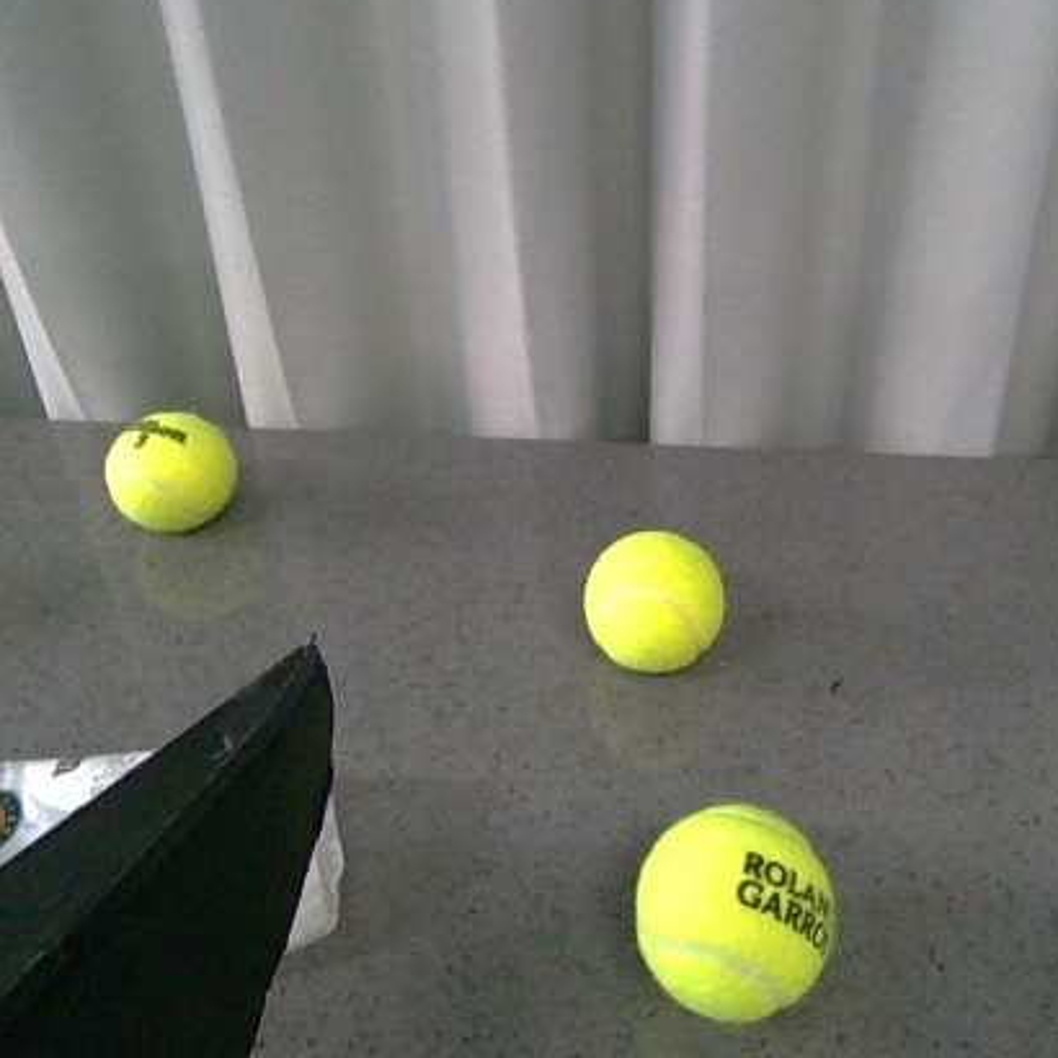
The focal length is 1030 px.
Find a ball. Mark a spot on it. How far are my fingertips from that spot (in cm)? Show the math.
Where the fingertips would meet: pixel (739, 682), depth ≈ 10.0 cm
Ball: pixel (736, 901), depth ≈ 32.3 cm
Forward = object depth − fingertip depth = 32.3 − 10.0 = 22.3 cm
Right of the fingertips ≈ 1.7 cm
Down from the fingertips ≈ 12.0 cm
Total distance = √(forward² + right² + down²) = √(22.3² + 1.7² + 12.0²) = 25.4 cm
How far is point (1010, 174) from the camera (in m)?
0.591
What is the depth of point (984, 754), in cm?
46.0
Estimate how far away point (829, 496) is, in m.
0.647
